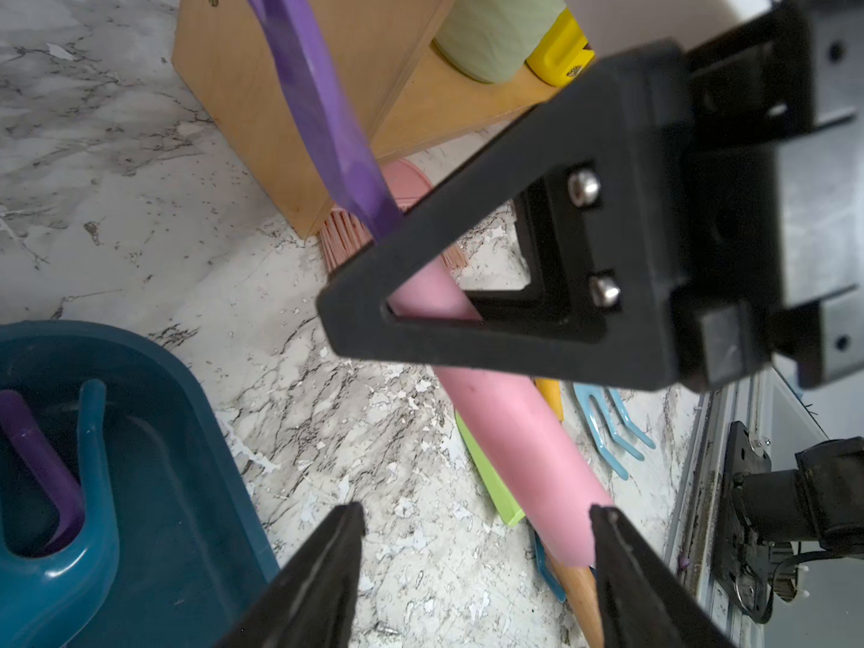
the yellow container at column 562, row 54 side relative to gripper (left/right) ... Right
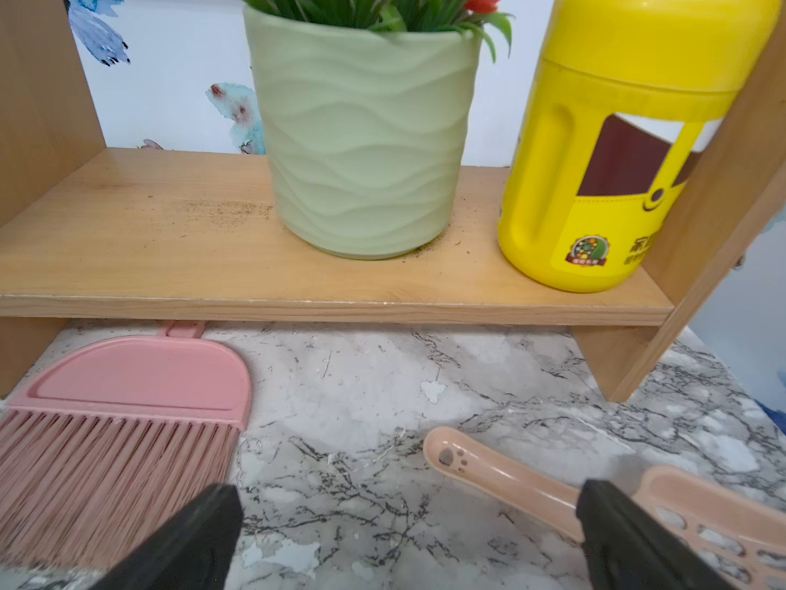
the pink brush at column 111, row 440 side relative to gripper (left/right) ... Left
